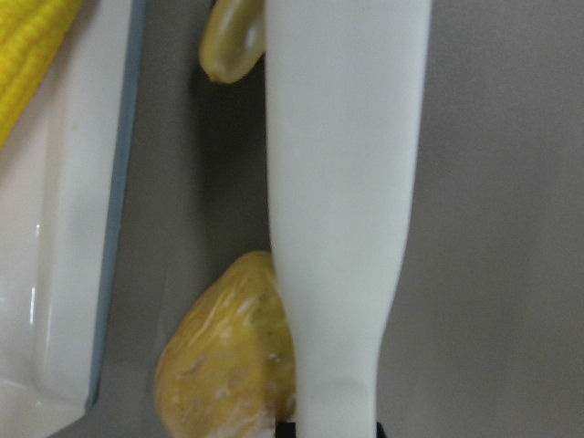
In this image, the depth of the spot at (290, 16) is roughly 10.4 centimeters.
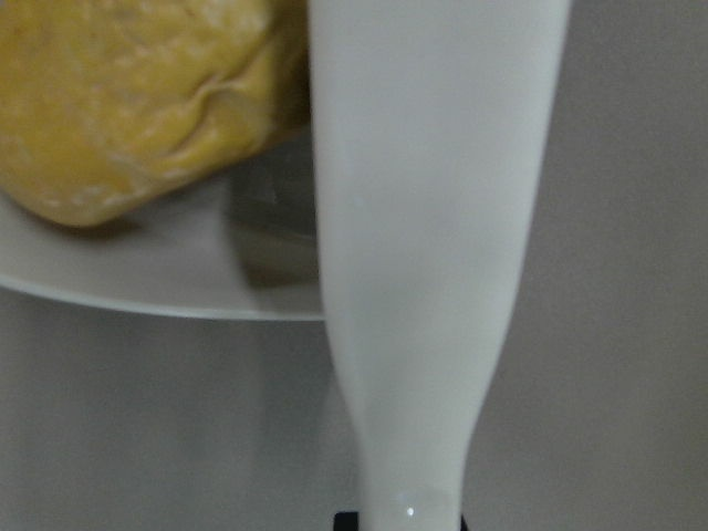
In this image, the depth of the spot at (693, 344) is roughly 18.5 centimeters.
